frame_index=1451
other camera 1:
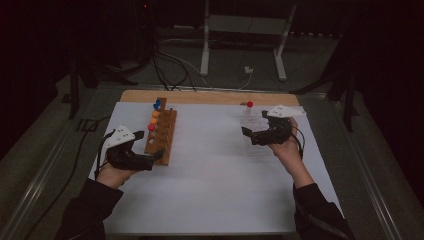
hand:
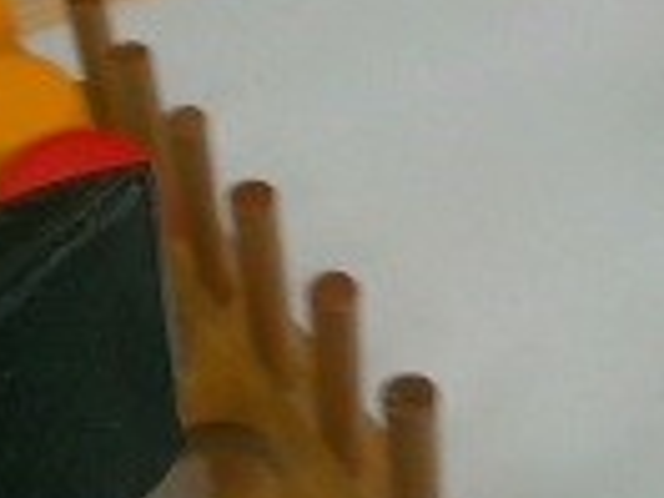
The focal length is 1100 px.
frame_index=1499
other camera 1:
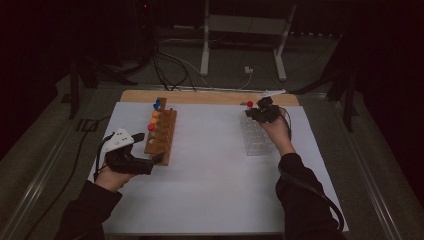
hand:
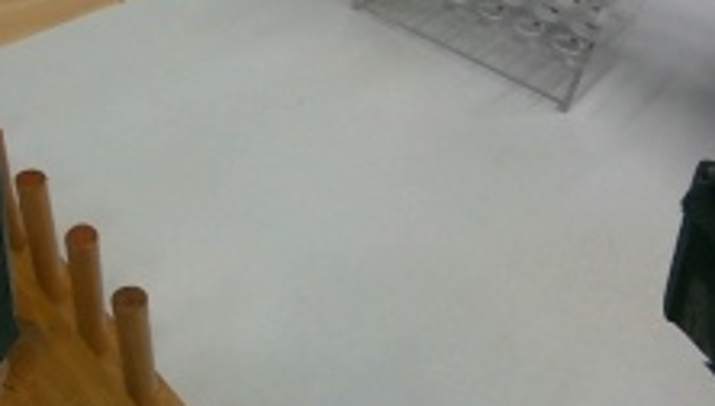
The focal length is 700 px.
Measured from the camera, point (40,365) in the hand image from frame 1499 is 16 cm away.
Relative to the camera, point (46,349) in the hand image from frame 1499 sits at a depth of 16 cm.
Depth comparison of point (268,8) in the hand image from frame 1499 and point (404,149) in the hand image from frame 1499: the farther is point (268,8) in the hand image from frame 1499.
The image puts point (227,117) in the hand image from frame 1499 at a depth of 37 cm.
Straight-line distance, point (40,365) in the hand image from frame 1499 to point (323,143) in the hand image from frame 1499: 22 cm.
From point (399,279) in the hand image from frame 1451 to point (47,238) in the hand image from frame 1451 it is 23 cm.
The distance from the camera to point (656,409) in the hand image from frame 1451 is 27 cm.
